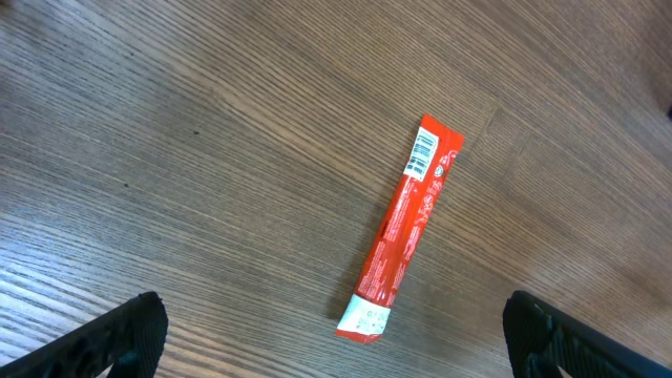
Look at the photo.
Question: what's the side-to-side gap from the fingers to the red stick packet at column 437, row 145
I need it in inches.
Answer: Right by 2.6 inches.

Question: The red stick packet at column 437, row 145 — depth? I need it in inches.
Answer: 9.0 inches.

